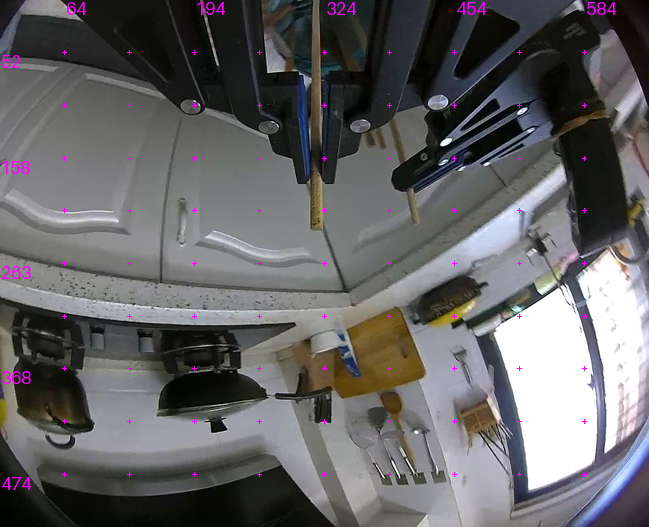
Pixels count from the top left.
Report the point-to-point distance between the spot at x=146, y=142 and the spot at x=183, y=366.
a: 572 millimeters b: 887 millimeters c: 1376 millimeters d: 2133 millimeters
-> a: 572 millimeters
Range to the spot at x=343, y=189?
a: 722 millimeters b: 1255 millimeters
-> a: 722 millimeters
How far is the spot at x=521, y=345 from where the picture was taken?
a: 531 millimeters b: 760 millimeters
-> b: 760 millimeters
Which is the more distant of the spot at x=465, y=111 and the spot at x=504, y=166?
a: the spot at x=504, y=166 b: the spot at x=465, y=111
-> a: the spot at x=504, y=166
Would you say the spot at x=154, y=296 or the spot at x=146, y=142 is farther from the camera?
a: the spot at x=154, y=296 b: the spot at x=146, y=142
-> b: the spot at x=146, y=142
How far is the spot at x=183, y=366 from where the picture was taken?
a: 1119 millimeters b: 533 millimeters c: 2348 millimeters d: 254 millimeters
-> b: 533 millimeters
